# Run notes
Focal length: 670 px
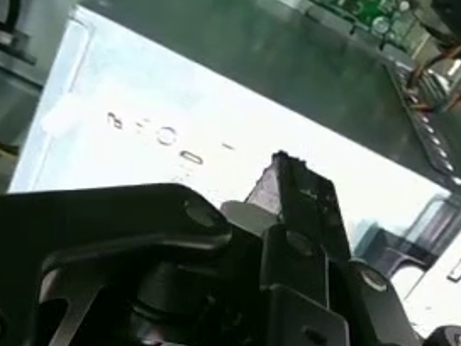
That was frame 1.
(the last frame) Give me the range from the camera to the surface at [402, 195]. 224 mm
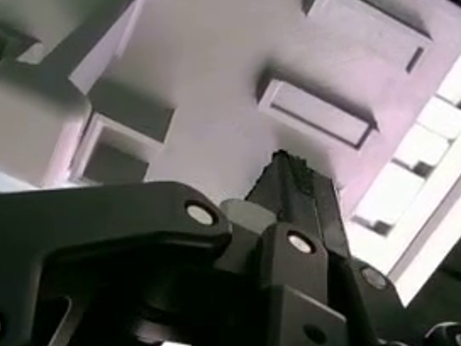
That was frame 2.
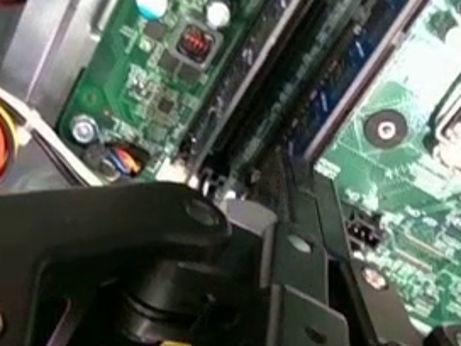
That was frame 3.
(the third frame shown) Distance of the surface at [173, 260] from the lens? 110 mm
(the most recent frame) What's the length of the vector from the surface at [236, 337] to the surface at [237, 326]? 3 mm
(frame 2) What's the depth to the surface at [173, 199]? 119 mm
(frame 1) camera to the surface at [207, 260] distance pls 114 mm
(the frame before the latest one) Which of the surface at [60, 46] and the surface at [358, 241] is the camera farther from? the surface at [358, 241]
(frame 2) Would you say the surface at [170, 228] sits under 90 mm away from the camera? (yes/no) no
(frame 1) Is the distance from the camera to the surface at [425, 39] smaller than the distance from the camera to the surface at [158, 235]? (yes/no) no
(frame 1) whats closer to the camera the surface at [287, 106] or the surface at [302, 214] the surface at [302, 214]
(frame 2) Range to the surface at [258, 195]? 159 mm
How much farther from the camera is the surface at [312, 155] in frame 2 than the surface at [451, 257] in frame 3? 133 mm
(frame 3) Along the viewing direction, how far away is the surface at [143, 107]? 192 mm
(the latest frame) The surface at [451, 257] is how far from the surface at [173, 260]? 127 mm
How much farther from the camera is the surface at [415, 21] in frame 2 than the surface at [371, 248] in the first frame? 80 mm
